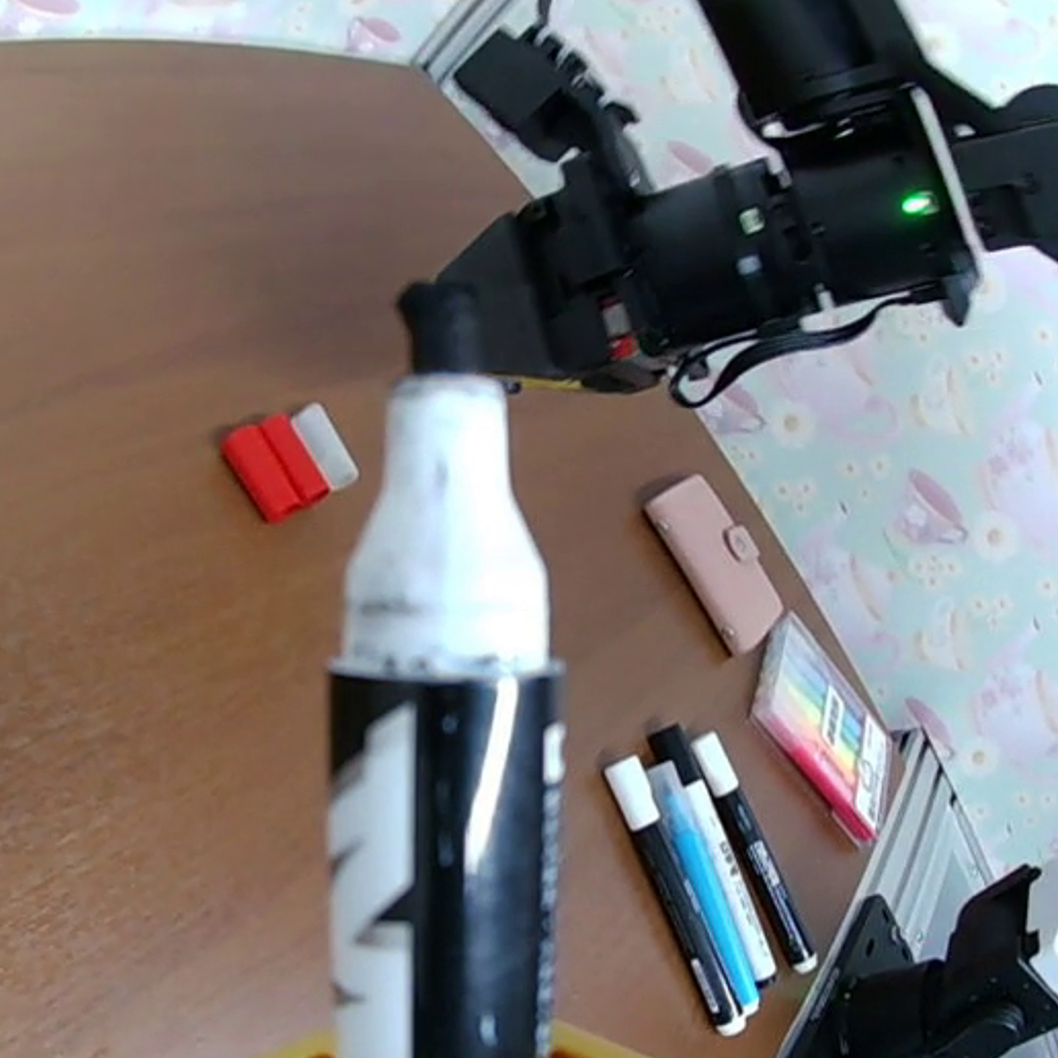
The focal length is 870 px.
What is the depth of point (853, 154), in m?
0.21
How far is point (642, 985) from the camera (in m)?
0.34
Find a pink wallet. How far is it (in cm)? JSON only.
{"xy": [710, 546], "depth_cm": 50.5}
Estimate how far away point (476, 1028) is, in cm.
4.9
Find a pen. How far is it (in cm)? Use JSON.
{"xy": [626, 776], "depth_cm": 38.0}
